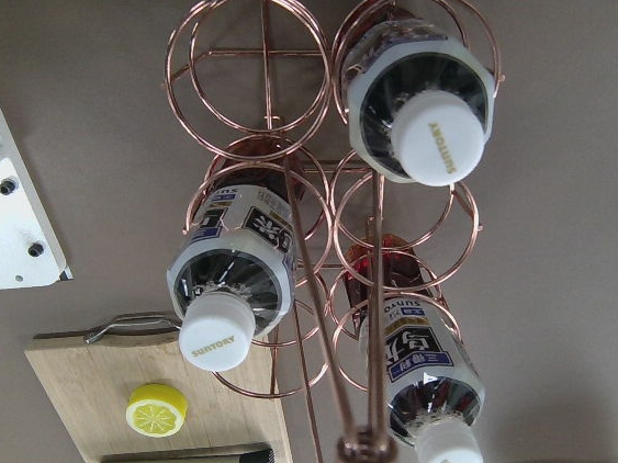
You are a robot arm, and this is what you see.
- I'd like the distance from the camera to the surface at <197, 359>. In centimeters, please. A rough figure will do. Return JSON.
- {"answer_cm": 24}
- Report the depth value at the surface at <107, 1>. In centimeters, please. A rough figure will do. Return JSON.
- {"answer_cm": 35}
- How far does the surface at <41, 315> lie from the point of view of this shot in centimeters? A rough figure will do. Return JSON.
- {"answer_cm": 49}
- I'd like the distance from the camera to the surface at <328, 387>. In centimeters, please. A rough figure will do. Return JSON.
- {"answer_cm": 54}
